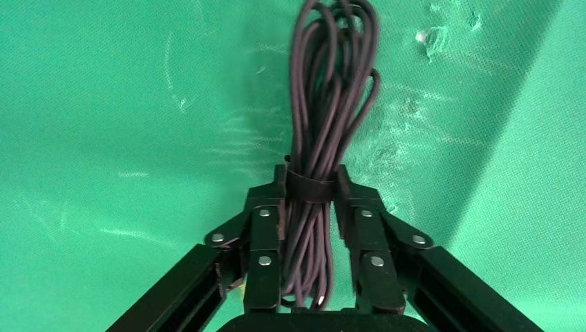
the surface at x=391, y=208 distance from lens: 17.8 centimeters.
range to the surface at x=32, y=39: 16.4 centimeters.
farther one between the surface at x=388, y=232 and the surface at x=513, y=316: The surface at x=388, y=232.
